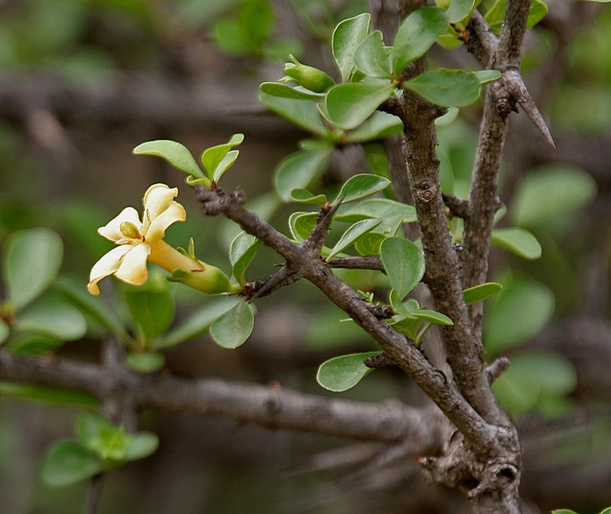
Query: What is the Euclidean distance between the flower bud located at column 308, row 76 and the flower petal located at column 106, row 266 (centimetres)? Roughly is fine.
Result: Somewhere around 5 cm.
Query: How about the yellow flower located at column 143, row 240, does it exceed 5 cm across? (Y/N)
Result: N
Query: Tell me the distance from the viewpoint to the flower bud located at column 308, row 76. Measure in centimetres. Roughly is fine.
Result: About 21 cm from the camera.
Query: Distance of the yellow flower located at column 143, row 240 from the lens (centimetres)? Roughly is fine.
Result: It's 21 cm away.
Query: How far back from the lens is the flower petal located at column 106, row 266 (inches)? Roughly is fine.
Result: Somewhere near 8 in.
